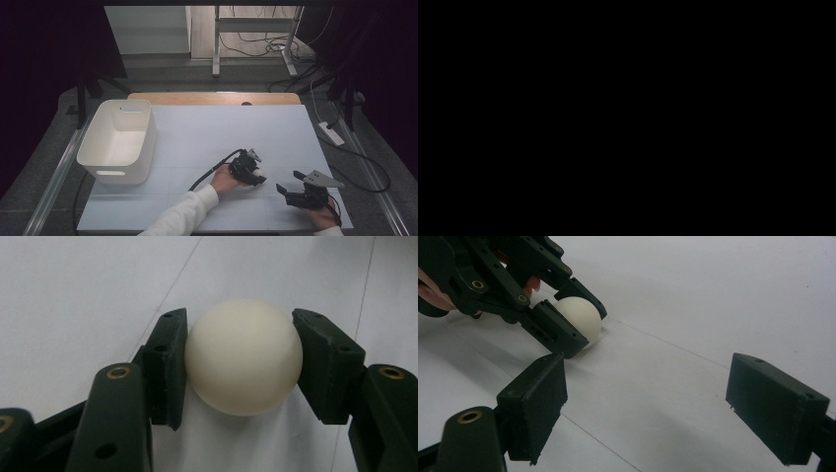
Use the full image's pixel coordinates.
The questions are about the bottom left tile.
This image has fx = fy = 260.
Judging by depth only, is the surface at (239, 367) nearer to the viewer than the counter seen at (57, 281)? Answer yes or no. Yes.
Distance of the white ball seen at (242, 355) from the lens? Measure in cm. 6.7cm.
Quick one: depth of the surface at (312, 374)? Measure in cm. 7.8cm.
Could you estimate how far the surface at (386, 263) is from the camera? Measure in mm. 155mm.
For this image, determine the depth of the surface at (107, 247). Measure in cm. 12.2cm.
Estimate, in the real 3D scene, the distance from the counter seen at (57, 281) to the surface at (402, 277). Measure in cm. 18.7cm.
